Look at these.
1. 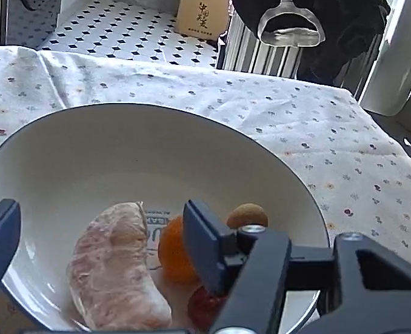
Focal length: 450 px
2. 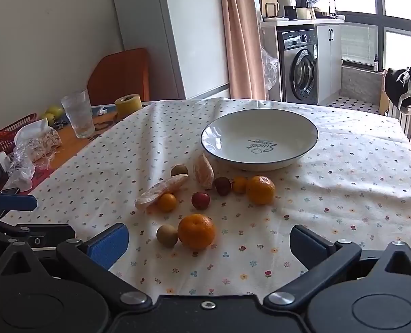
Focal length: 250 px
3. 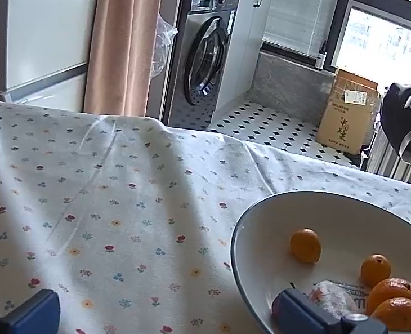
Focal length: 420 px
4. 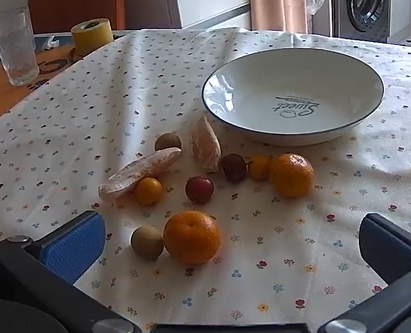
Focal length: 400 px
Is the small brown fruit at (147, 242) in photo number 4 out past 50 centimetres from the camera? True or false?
false
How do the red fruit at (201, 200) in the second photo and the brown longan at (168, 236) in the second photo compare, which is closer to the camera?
the brown longan
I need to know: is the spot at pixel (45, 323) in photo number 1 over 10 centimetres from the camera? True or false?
true
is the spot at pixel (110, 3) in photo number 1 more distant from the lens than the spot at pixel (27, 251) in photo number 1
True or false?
true
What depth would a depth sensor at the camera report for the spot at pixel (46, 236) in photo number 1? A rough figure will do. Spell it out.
twenty-five centimetres
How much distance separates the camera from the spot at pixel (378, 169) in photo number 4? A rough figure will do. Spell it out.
thirty-five centimetres
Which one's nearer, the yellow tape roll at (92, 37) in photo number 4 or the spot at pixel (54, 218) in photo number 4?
the spot at pixel (54, 218) in photo number 4
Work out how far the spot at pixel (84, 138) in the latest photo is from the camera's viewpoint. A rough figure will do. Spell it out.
forty-seven centimetres
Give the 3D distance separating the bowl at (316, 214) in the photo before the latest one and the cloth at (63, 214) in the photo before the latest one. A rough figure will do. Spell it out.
twenty-one centimetres
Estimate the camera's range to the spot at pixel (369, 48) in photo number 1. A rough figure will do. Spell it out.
one hundred fourteen centimetres
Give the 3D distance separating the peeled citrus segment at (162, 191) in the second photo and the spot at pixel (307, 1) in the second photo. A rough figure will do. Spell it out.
two hundred ninety-six centimetres
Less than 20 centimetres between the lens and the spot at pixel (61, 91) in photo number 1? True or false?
false
